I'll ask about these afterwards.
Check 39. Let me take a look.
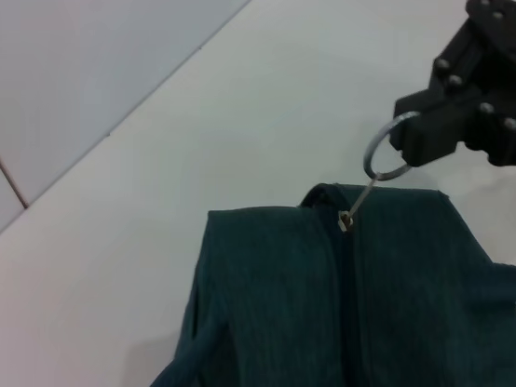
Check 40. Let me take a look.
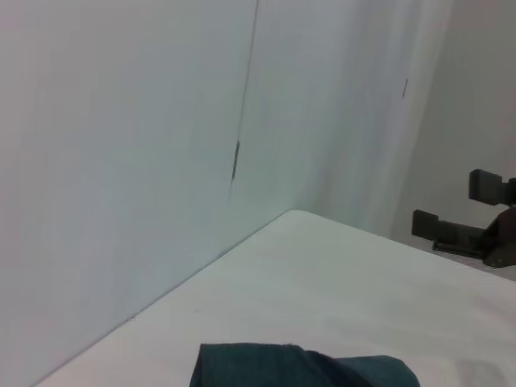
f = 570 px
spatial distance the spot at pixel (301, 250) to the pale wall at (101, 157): 369 millimetres
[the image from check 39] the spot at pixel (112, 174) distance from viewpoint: 453 millimetres
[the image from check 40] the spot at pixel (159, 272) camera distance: 557 millimetres
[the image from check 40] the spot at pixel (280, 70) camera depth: 657 millimetres
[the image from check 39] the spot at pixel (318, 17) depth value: 571 millimetres
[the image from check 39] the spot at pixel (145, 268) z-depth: 401 millimetres
